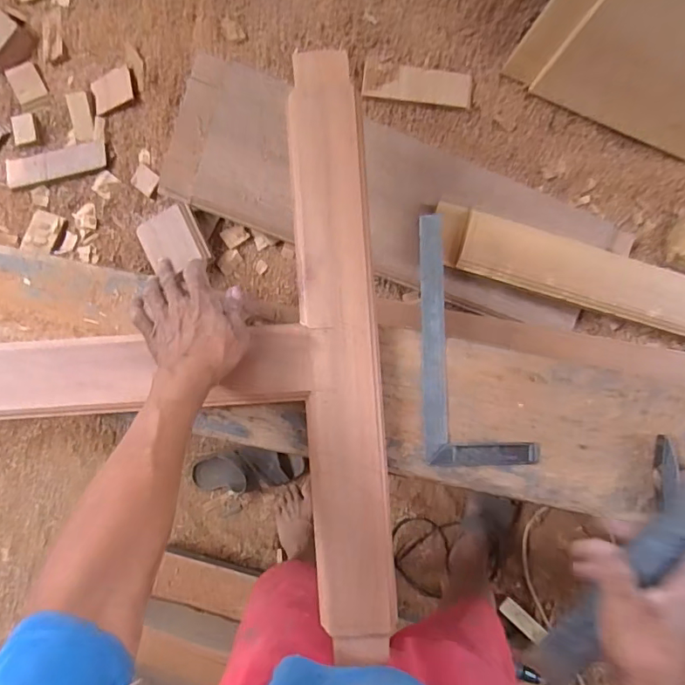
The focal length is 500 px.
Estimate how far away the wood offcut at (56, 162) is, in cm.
78.3
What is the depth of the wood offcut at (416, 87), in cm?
71.9
